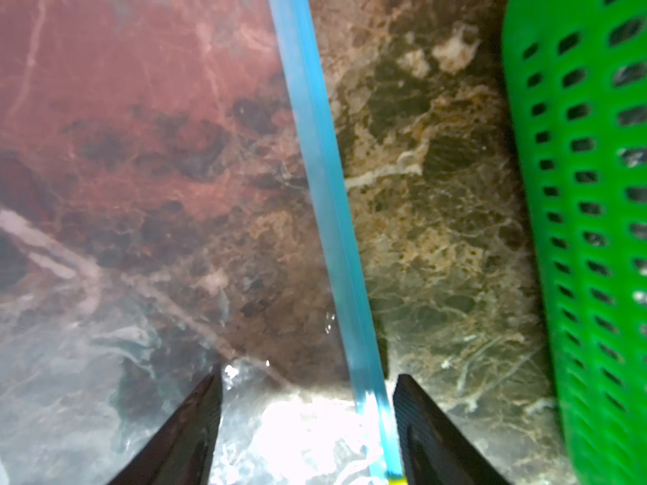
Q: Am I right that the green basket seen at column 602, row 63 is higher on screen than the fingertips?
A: yes
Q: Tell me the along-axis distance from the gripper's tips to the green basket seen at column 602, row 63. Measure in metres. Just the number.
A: 0.007
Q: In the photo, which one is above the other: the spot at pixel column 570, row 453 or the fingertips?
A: the fingertips
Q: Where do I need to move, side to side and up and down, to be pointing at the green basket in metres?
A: right: 0.065, then up: 0.093
